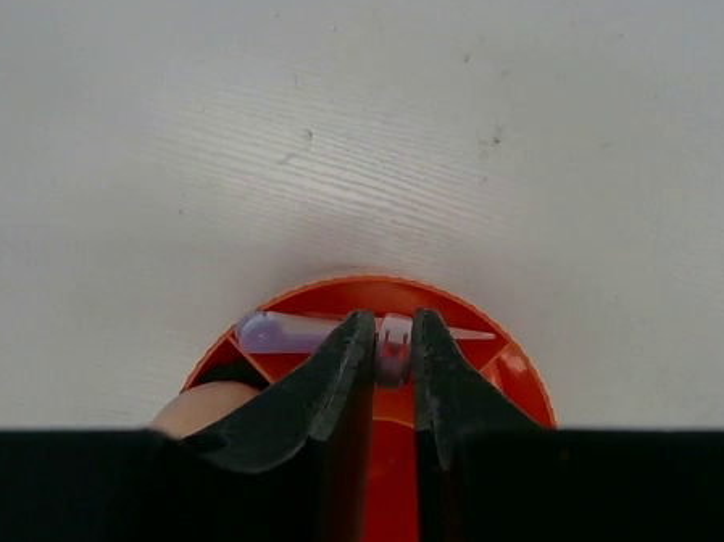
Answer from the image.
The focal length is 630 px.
Between the surface at (360, 205) and the surface at (387, 447), the one lying at greater depth is the surface at (360, 205).
The camera depth at the surface at (226, 89) is 31.2 cm.
The range from the camera to the surface at (303, 154) is 31.5 cm.
The 3D distance between the surface at (41, 123) and the surface at (360, 205) comes to 15.6 cm.
The distance from the camera to the surface at (439, 142) is 31.8 cm.
The vector from the surface at (226, 89) to the surface at (439, 142) has a length of 10.8 cm.
